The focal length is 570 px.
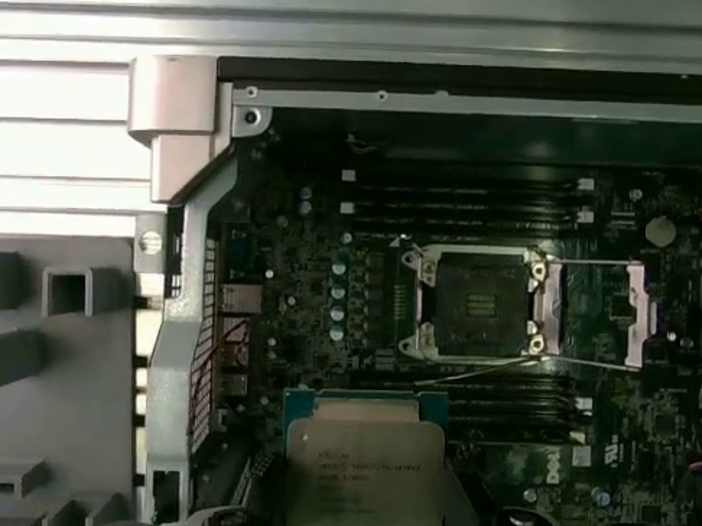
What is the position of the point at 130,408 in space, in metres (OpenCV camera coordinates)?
(-0.146, 0.097, 0.376)

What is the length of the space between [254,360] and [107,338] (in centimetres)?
10.4

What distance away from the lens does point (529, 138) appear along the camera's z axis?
279mm

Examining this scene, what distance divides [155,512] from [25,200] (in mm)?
261

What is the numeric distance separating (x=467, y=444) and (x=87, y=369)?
253 mm

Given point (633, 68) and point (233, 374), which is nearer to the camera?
point (233, 374)

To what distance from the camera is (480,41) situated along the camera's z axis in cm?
39.3

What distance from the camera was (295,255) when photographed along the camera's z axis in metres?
0.365

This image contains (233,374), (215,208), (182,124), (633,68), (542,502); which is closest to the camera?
(182,124)

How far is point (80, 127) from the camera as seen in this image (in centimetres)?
38.1

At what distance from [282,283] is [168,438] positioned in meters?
0.163

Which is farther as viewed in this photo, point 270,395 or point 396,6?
point 396,6

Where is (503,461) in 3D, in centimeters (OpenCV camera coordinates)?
(9.7, 12.7, 37.0)

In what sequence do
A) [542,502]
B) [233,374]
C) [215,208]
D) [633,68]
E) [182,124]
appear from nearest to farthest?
1. [182,124]
2. [215,208]
3. [233,374]
4. [542,502]
5. [633,68]

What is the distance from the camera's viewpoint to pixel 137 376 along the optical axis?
381mm

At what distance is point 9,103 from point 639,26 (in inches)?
17.21

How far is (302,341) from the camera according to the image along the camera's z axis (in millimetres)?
364

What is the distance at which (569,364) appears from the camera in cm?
37.2

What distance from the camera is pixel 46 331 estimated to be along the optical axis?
373 millimetres

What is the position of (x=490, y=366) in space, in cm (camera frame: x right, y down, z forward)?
(8.8, 6.6, 36.8)

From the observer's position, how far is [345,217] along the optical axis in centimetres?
36.2

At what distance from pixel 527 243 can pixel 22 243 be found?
0.334 meters
